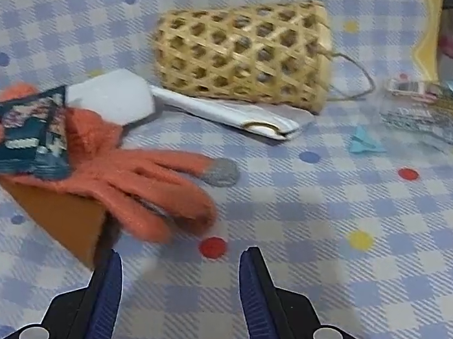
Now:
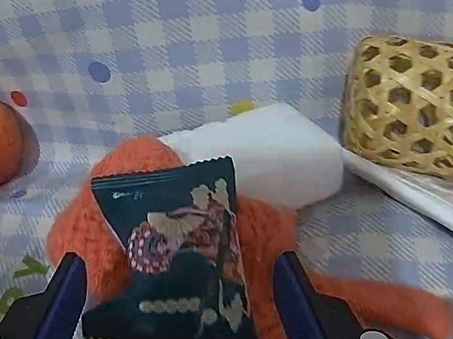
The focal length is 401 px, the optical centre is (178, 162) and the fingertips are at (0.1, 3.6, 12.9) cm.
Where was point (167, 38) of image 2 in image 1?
[42, 32]
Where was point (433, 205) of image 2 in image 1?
[213, 110]
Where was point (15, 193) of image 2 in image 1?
out of view
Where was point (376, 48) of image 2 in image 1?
[163, 18]
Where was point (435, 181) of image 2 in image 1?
[224, 101]
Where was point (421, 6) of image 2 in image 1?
out of view
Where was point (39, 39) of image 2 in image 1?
out of view
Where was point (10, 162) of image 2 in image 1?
out of view
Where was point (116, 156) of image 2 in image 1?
[4, 95]
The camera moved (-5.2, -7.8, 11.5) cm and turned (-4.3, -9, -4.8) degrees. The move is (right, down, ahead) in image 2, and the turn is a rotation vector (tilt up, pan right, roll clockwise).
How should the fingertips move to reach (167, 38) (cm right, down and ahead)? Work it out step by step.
Match in image 1: (42, 32)
Lens distortion: too large to triangulate
Estimated depth ~ 22.0 cm
Right of the camera ~ -0.6 cm
Down from the camera ~ -7.0 cm
Offset = (right, down, depth) - fingertips = (-0.6, -7.0, 22.0) - (0.1, 3.6, 12.9) = (-0.7, -10.6, 9.1) cm
Would closing now pinch that exact spot? no
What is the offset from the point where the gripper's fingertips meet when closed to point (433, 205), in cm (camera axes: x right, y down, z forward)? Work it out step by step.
Match in image 1: (213, 110)
Lens distortion: too large to triangulate
Estimated depth ~ 17.0 cm
Right of the camera ~ 12.8 cm
Down from the camera ~ 2.2 cm
Offset = (right, down, depth) - fingertips = (12.8, 2.2, 17.0) - (0.1, 3.6, 12.9) = (12.7, -1.4, 4.1) cm
Would closing now pinch that exact spot? no
